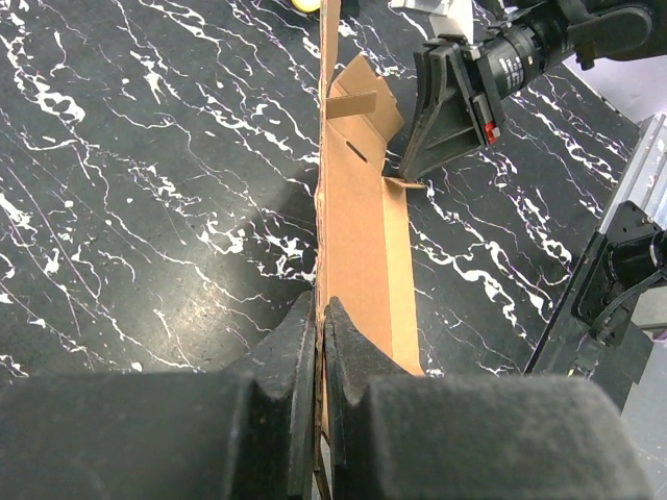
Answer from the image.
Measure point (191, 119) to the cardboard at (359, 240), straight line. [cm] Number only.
21.0
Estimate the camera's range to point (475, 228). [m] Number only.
0.467
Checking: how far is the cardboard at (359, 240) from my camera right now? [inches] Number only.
14.0
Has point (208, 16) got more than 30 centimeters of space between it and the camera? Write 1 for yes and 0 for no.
1
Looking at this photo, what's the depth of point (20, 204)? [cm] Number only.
34.1
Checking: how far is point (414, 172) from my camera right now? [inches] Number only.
15.8
